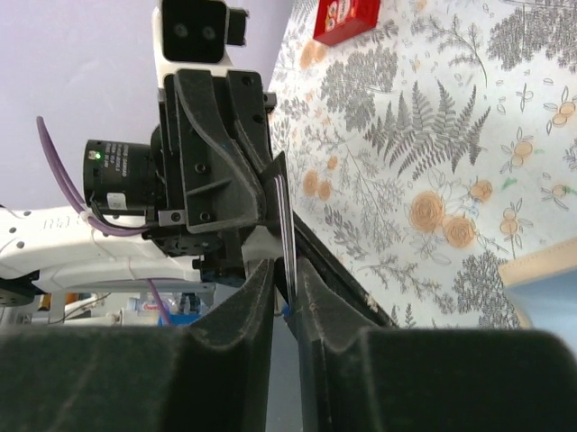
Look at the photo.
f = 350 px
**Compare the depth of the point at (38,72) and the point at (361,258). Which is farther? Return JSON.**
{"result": "point at (38,72)"}

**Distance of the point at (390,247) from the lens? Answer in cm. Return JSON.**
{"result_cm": 37.7}

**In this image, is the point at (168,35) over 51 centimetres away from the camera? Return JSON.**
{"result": false}

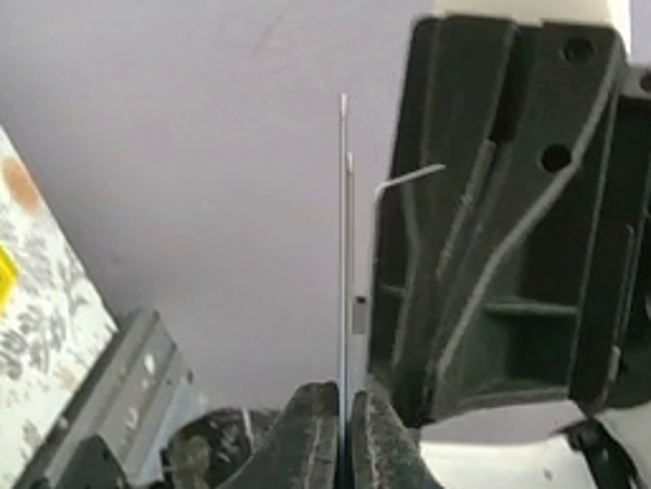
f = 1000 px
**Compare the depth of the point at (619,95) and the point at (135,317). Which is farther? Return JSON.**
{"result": "point at (135,317)"}

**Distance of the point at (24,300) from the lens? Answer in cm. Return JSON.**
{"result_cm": 61.8}

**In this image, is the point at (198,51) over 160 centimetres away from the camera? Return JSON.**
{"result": false}

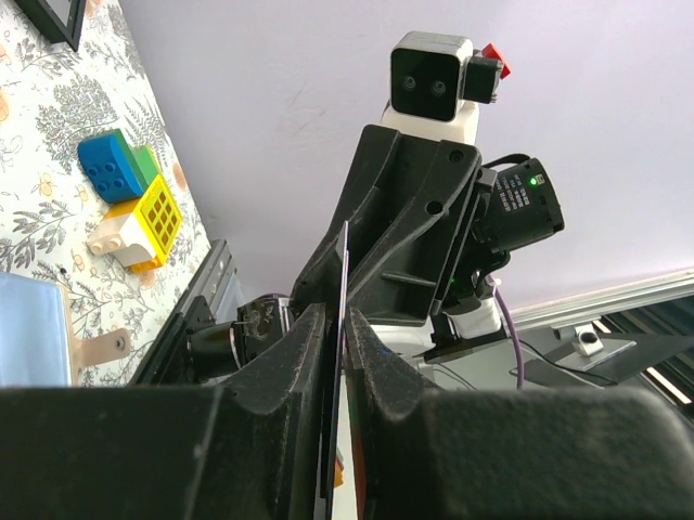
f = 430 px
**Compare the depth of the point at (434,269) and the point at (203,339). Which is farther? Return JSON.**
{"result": "point at (203,339)"}

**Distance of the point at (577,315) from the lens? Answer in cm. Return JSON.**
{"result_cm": 83.5}

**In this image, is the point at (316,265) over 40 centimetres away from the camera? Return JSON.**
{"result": false}

